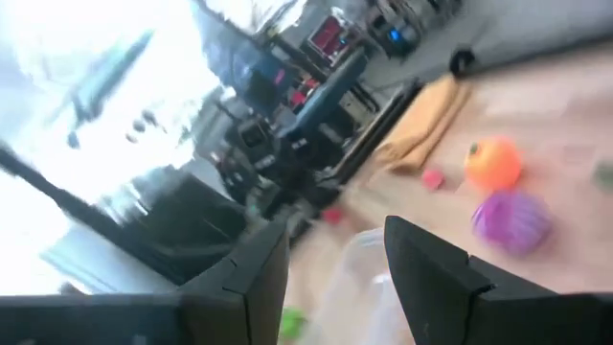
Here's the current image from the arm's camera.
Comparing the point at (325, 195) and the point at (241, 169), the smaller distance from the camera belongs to the point at (241, 169).
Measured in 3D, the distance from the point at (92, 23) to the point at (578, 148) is 360.0 cm.
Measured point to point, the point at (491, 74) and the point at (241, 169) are 47.1 cm apart.
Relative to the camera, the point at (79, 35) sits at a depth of 278.2 cm.
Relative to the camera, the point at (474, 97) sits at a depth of 52.4 cm.
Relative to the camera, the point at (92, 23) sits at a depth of 279.6 cm.
